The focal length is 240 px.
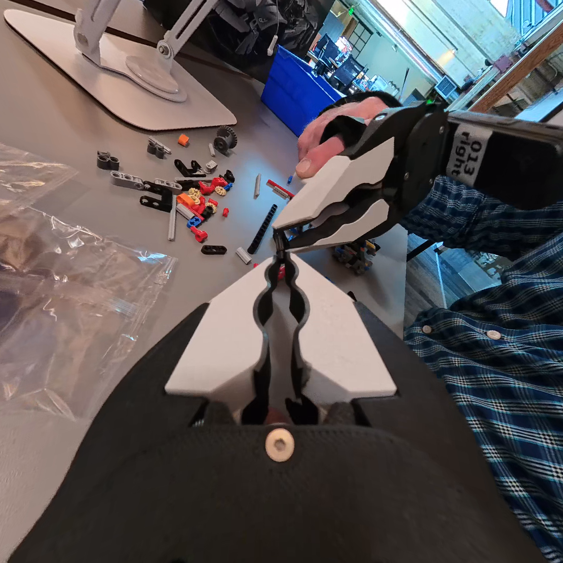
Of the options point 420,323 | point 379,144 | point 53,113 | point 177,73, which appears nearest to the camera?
point 379,144

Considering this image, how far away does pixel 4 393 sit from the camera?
0.099 m

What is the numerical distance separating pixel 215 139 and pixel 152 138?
8.5cm

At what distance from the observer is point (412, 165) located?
181 millimetres

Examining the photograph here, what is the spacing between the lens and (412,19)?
462.7 cm

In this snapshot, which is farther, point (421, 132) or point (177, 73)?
point (177, 73)

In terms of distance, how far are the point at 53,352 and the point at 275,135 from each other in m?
0.502

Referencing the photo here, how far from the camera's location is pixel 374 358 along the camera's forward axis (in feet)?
0.237

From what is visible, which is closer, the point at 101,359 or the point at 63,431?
the point at 63,431

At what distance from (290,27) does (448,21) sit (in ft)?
21.673

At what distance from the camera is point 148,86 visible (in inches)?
11.38

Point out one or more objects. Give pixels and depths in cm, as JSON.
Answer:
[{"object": "grey table", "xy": [76, 127], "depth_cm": 20.3}, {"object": "partly built multicoloured model", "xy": [356, 257], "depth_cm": 32.7}]

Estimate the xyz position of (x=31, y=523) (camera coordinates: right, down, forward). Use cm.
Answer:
(-9.3, 9.0, 8.8)

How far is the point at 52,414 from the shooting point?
10.5 cm

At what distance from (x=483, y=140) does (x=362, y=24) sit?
7.301 m

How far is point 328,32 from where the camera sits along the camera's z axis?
4.829m

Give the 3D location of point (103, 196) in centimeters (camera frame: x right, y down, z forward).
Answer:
(-13.7, -6.5, 18.1)

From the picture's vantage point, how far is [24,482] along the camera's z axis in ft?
0.301
